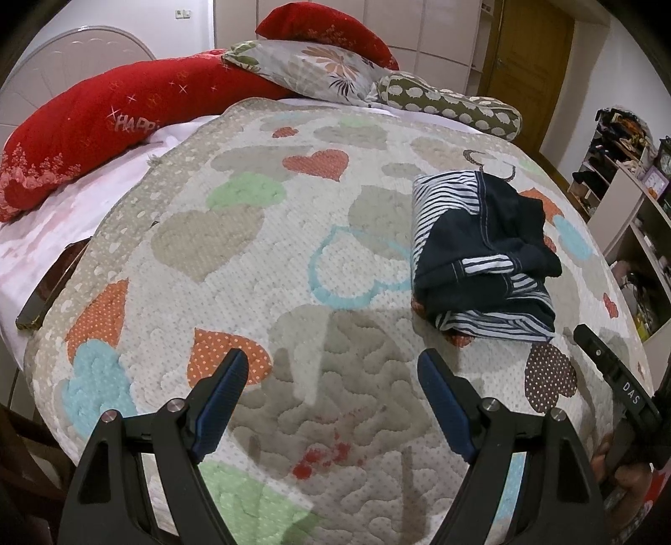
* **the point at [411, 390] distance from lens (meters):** 0.15
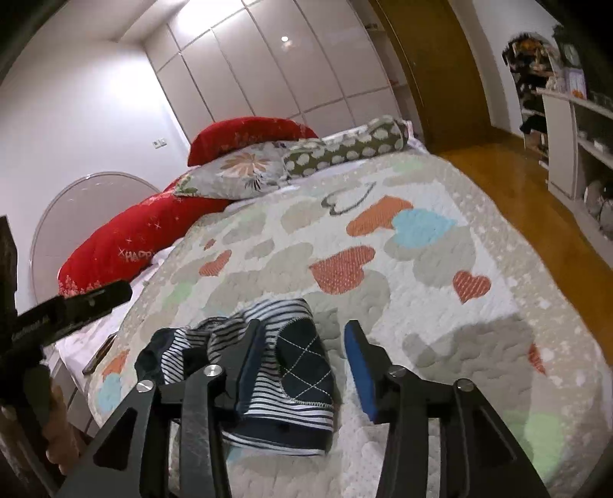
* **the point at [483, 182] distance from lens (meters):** 1.20
